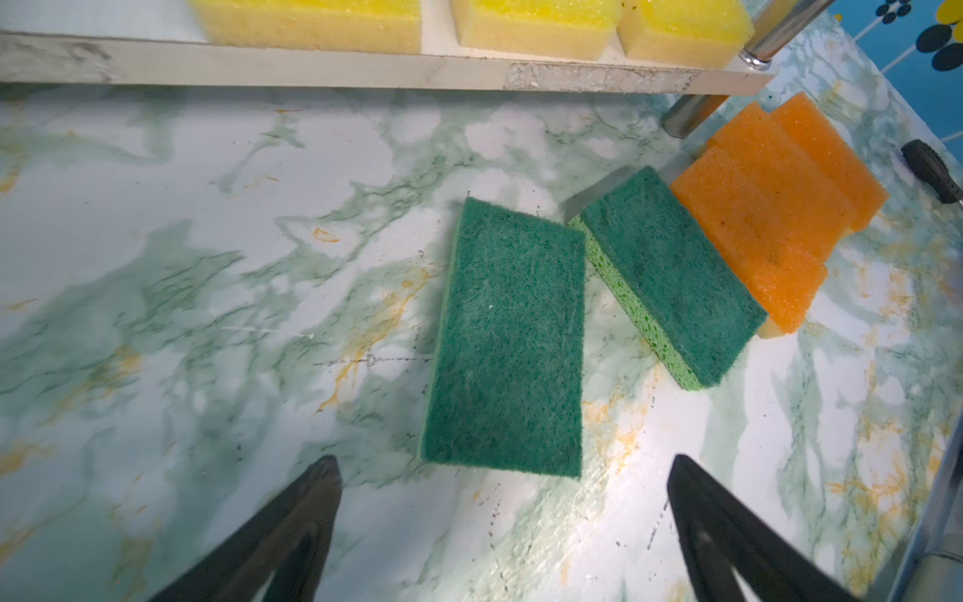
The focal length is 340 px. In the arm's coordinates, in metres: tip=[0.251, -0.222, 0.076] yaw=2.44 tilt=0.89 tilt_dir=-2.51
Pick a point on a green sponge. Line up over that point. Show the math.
Green sponge: at (503, 419)
Going straight down, the gripper lands at: (467, 460)
Offset right in the picture ≈ 0.015 m
Offset up in the picture ≈ 0.014 m
Picture right, in the arm's axes = (cos(yaw), sin(yaw)) = (cos(2.44), sin(2.44)) = (-0.764, 0.645)
Picture up, in the arm's axes = (-sin(yaw), cos(yaw)) = (-0.645, -0.764)
Move = offset right · picture right + offset up · picture up = 0.015 · (-0.764, 0.645) + 0.014 · (-0.645, -0.764) = (-0.020, -0.001) m
Goal = tip + move = (0.251, -0.222) + (-0.020, -0.001) = (0.231, -0.223) m
Length of the move = √((-0.020)² + (-0.001)²) = 0.02002 m
Lined up before moving (within 0.02 m)? 0.02002 ≥ 0.02, so no
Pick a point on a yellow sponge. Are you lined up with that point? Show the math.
Yellow sponge: at (352, 26)
Going straight down, the gripper lands at: (467, 460)
Offset right in the picture ≈ -0.057 m
Offset up in the picture ≈ 0.131 m
Picture right, in the arm's axes = (cos(yaw), sin(yaw)) = (cos(2.44), sin(2.44)) = (-0.764, 0.645)
Picture up, in the arm's axes = (-sin(yaw), cos(yaw)) = (-0.645, -0.764)
Move = offset right · picture right + offset up · picture up = -0.057 · (-0.764, 0.645) + 0.131 · (-0.645, -0.764) = (-0.041, -0.137) m
Goal = tip + move = (0.251, -0.222) + (-0.041, -0.137) = (0.210, -0.359) m
Length of the move = √((-0.041)² + (-0.137)²) = 0.143 m
Lined up (within 0.02 m)? 0.143 ≥ 0.02, so no
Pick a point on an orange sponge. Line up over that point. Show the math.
Orange sponge: at (800, 118)
Going straight down, the gripper lands at: (467, 460)
Offset right in the picture ≈ 0.278 m
Offset up in the picture ≈ 0.239 m
Picture right, in the arm's axes = (cos(yaw), sin(yaw)) = (cos(2.44), sin(2.44)) = (-0.764, 0.645)
Picture up, in the arm's axes = (-sin(yaw), cos(yaw)) = (-0.645, -0.764)
Move = offset right · picture right + offset up · picture up = 0.278 · (-0.764, 0.645) + 0.239 · (-0.645, -0.764) = (-0.367, -0.003) m
Goal = tip + move = (0.251, -0.222) + (-0.367, -0.003) = (-0.116, -0.225) m
Length of the move = √((-0.367)² + (-0.003)²) = 0.367 m
Lined up before moving (within 0.02 m)? 0.367 ≥ 0.02, so no
